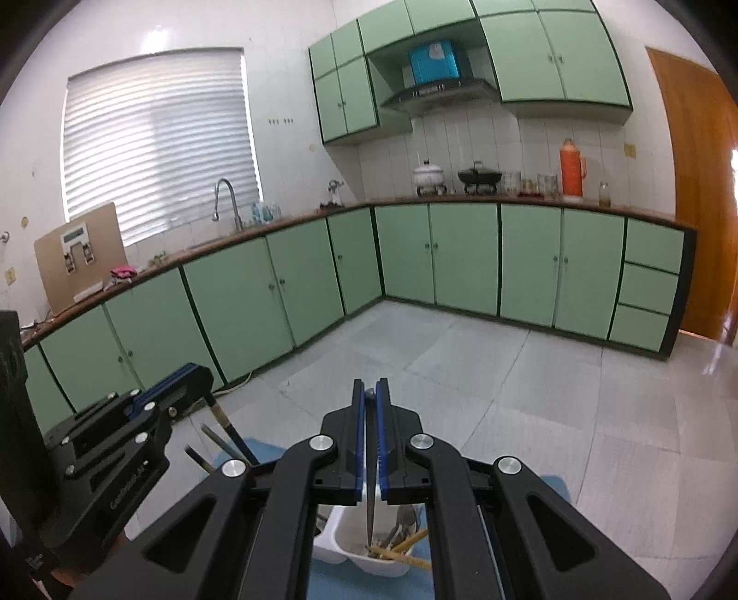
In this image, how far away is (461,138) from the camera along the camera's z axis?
178.0cm

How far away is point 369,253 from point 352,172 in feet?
3.27

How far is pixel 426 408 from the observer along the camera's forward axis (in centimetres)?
115.9

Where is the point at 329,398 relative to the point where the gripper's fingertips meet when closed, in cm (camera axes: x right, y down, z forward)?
(-19.2, 36.6, 117.9)

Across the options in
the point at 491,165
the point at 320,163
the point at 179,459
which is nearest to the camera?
the point at 179,459

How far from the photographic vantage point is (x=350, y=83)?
1.65 meters

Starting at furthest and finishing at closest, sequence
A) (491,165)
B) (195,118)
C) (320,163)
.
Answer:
1. (320,163)
2. (491,165)
3. (195,118)

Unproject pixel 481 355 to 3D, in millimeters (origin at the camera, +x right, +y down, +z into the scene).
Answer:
(606, 219, 1435)

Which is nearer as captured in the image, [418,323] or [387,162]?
[418,323]

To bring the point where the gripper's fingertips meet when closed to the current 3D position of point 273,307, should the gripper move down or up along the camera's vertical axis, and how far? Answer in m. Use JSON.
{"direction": "up", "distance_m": 0.075}

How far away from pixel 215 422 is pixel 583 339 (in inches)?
81.85

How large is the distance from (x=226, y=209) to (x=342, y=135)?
1090 mm

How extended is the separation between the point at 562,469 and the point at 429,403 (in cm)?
65.1

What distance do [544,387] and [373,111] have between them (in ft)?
6.75

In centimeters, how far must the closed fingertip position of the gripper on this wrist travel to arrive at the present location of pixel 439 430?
103.9

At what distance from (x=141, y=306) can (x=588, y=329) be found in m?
2.31

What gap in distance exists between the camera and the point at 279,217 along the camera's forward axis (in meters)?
1.96

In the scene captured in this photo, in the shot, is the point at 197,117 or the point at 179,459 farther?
the point at 197,117

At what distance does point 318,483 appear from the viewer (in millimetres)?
67

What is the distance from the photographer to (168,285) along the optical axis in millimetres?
1079

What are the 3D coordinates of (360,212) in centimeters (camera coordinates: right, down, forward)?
(-6.7, -72.3, 191.4)

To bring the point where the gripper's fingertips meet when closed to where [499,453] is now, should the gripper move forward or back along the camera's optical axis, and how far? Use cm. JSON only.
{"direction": "forward", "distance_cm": 74.0}

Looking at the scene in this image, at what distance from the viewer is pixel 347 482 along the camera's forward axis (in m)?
0.07

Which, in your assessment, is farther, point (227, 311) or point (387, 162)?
point (387, 162)

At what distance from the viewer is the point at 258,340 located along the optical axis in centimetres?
149.8

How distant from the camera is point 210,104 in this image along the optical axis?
1.34 metres

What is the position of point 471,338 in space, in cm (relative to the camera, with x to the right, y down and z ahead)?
(60.4, 14.0, 159.8)
